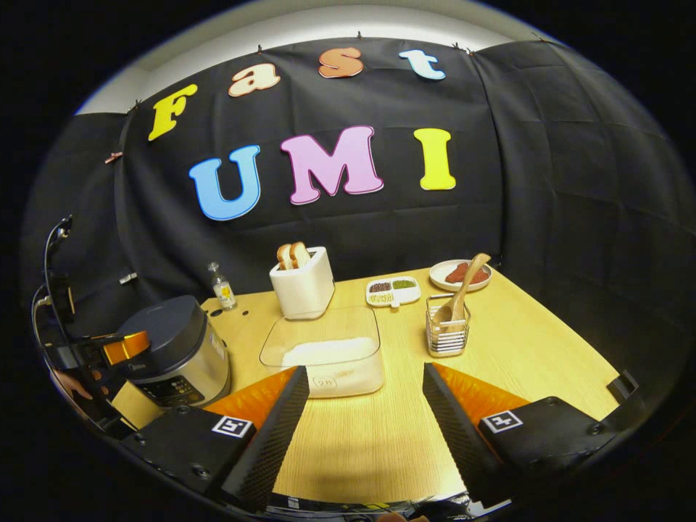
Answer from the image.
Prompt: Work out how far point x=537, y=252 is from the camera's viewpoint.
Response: Around 77.8 cm.

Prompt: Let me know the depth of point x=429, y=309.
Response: Around 43.5 cm.

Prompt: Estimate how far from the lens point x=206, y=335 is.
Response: Around 35.6 cm.

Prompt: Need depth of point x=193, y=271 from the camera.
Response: Around 82.0 cm.

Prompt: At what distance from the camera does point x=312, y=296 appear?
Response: Around 59.3 cm.

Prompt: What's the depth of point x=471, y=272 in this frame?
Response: Around 39.6 cm.

